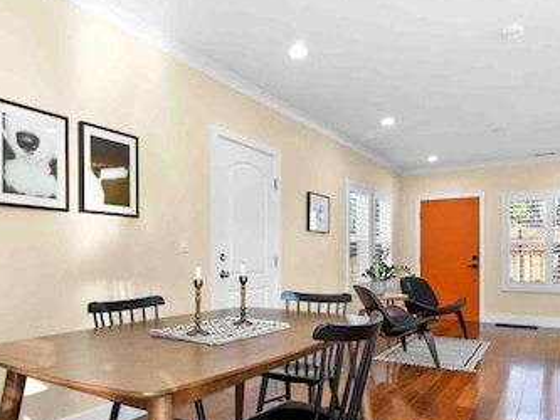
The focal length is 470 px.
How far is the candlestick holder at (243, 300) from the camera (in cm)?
224.4
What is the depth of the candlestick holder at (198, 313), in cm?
198.8
